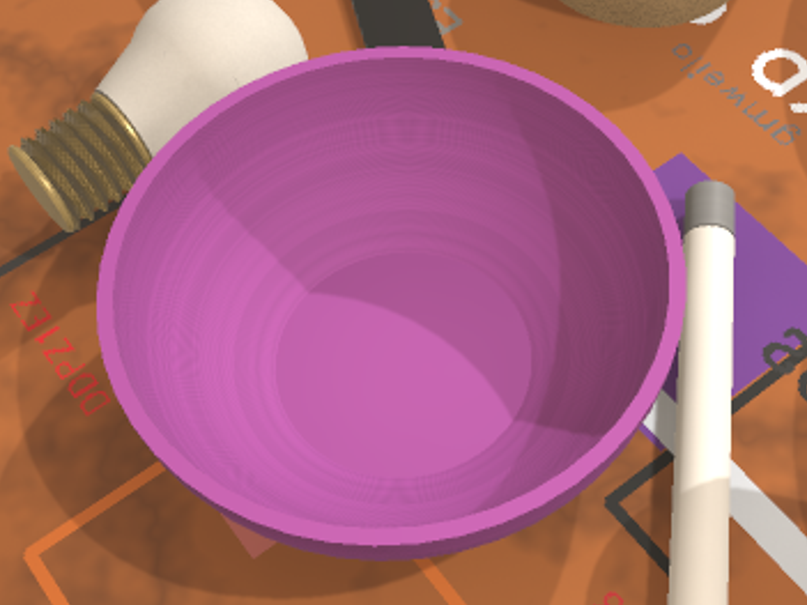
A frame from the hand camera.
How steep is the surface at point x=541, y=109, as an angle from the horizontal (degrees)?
roughly 84°
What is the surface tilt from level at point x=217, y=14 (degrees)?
roughly 11°
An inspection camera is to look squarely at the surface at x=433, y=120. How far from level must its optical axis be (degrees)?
roughly 26°
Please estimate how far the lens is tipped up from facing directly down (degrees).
roughly 32°
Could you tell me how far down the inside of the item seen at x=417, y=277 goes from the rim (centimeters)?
roughly 4cm
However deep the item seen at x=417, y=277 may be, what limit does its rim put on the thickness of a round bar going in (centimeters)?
roughly 12cm
